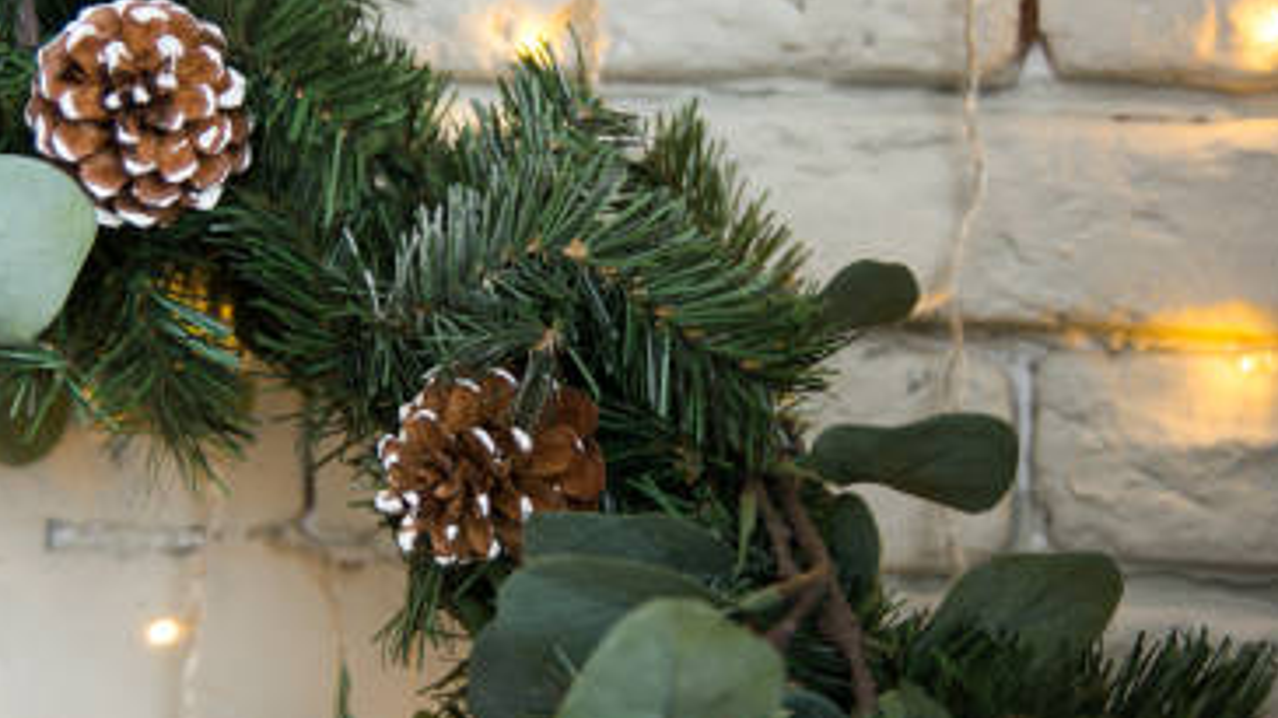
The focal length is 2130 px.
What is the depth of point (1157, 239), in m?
0.672
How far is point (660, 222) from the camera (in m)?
0.576
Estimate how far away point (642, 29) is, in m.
0.698
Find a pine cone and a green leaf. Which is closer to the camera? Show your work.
Pine cone: pixel (141, 110), depth ≈ 57.5 cm
Green leaf: pixel (551, 639), depth ≈ 51.6 cm
Compare the depths: 51.6 < 57.5
Answer: green leaf
